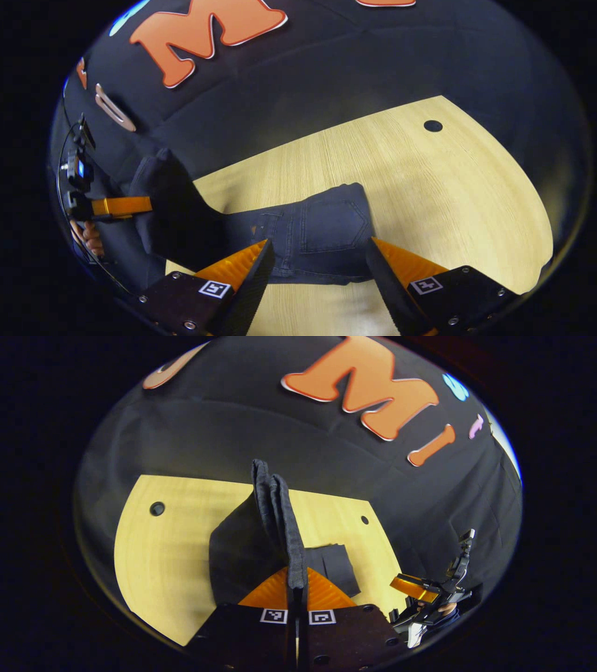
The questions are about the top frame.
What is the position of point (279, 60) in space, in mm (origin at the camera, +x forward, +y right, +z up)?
(342, -48, 271)

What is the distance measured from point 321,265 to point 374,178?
210mm

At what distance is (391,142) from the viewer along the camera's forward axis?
0.376 m

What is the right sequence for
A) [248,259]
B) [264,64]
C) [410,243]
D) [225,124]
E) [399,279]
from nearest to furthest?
[399,279], [248,259], [410,243], [264,64], [225,124]

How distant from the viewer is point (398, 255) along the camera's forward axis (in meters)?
0.102

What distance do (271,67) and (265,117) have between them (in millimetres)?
167

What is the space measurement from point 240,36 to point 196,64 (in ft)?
0.438

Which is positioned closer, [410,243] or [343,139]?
[410,243]

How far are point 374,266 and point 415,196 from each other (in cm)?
21.6

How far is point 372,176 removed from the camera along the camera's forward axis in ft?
1.123

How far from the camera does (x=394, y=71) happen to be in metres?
0.358

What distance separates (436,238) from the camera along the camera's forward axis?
200mm

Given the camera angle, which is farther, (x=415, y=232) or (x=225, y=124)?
(x=225, y=124)

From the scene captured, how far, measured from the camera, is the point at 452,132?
298 millimetres

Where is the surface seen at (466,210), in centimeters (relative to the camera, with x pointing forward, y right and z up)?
(19.5, 27.0, -8.0)

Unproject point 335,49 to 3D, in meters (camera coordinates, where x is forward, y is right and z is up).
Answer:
(0.319, 0.075, 0.298)

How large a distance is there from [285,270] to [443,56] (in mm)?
685

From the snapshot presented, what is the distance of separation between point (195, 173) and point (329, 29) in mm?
719

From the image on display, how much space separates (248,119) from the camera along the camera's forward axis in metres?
0.486

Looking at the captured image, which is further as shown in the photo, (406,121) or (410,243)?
(406,121)

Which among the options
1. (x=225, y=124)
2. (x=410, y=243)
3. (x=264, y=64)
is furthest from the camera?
(x=225, y=124)

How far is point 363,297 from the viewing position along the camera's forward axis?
195mm

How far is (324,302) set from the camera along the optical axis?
8.47 inches
